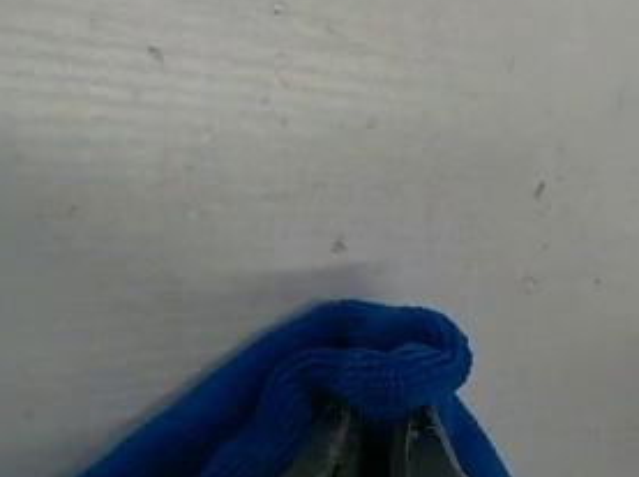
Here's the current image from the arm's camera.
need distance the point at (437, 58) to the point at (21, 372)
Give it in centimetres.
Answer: Close to 8.8 centimetres.
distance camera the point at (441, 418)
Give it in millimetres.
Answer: Around 144 millimetres.
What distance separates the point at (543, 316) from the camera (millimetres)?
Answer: Around 177 millimetres.
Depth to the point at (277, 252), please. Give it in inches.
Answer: The depth is 6.1 inches.
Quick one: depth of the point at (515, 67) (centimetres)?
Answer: Estimated at 17.1 centimetres.
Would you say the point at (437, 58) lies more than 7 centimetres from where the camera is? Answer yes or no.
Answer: Yes.
